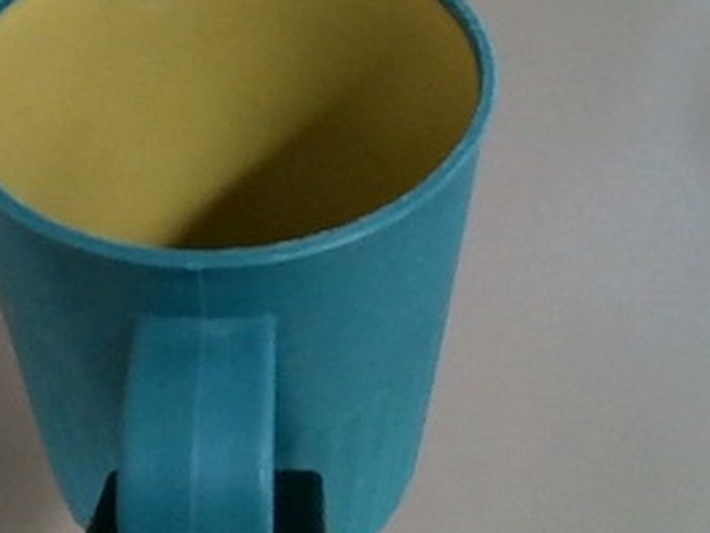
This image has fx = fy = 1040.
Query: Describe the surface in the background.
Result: It is a plain, pale greyish-beige surface.
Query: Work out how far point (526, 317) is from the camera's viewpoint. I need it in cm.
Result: 55.6 cm
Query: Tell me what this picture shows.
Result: A blue cup with a yellow inside and a handle is seen close up from above, against a plain pale surface, with dark shapes on either side of the handle.
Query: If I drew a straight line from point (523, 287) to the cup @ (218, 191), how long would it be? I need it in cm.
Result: 36.3 cm
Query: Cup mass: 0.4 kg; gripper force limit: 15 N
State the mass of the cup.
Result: 0.4 kg
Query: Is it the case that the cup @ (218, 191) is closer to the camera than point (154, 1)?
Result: no
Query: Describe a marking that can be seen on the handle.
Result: A thin, pale seam line runs down the length of the handle.
